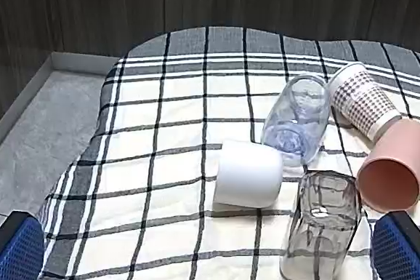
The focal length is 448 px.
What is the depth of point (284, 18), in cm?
124.0
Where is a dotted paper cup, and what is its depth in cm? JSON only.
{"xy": [362, 103], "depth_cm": 53.9}
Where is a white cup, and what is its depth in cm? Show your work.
Pixel: (250, 176)
Opposite edges: (245, 207), (254, 143)
Size in pixels = √((254 - 245)² + (207 - 143)²) = 65 px
Real size ≈ 6.4 cm
Distance from the camera = focal length · real size / size in pixels = 448 · 6.4 / 65 = 44.1 cm
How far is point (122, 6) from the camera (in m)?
1.293
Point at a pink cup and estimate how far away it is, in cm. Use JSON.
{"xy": [392, 172], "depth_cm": 45.8}
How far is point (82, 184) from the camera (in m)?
0.476
